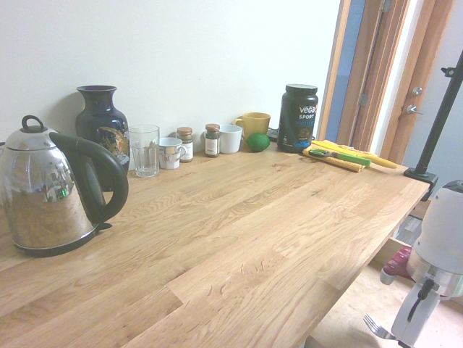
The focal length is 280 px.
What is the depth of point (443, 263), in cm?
42.3
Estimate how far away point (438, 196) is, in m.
0.425
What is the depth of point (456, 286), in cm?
42.6
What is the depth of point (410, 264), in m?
0.473
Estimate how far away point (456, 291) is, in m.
0.431
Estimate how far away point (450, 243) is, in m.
0.408
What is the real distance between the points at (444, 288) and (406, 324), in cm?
8.0
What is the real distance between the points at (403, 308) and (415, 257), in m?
0.084
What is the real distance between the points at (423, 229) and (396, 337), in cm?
17.5
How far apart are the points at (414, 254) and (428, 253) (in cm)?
2.9
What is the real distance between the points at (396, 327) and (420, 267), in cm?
10.1
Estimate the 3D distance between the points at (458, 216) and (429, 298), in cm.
14.0
